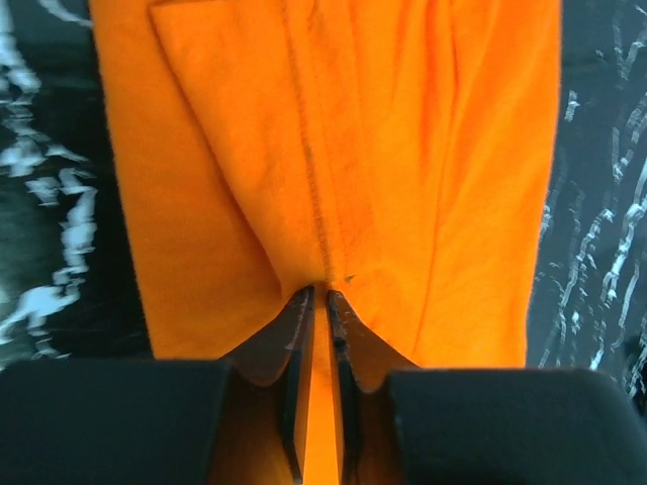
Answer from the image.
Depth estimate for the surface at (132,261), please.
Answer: Roughly 0.121 metres.
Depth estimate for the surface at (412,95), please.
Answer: Roughly 0.162 metres.
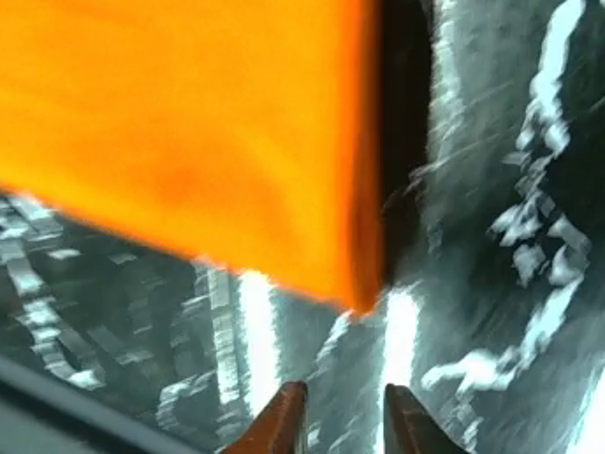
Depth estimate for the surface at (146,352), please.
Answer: Roughly 0.228 metres.
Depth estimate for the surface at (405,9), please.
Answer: Roughly 0.126 metres.
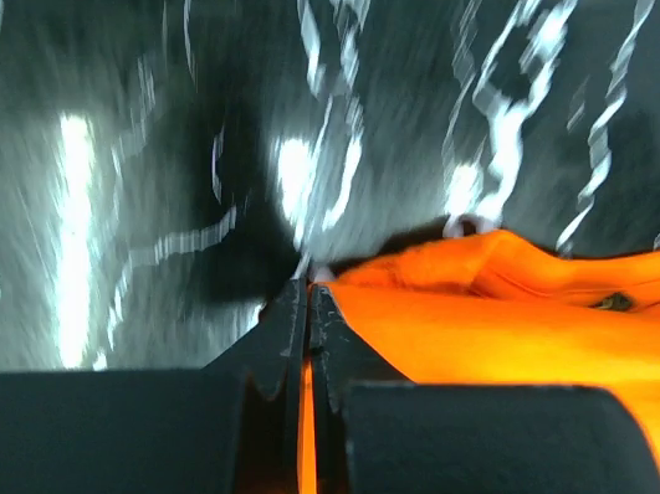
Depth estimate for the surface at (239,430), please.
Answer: Roughly 0.034 metres.
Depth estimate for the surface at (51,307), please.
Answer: Roughly 0.137 metres.
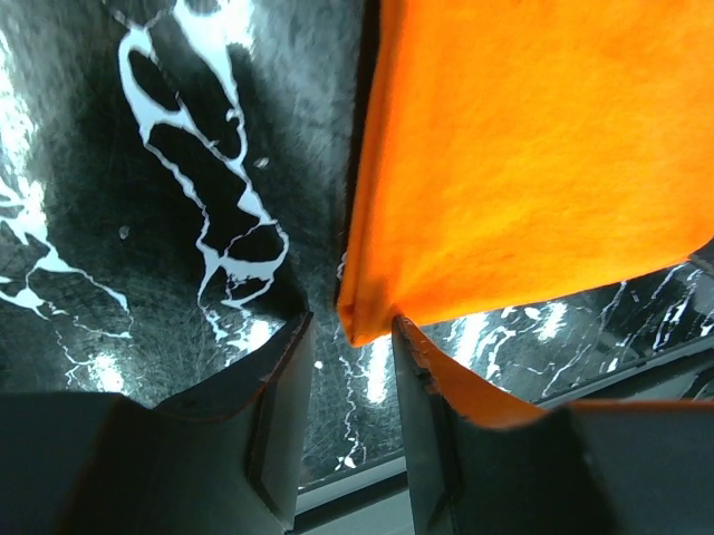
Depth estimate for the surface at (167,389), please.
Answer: Roughly 0.143 metres.
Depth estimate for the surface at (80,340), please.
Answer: Roughly 0.121 metres.
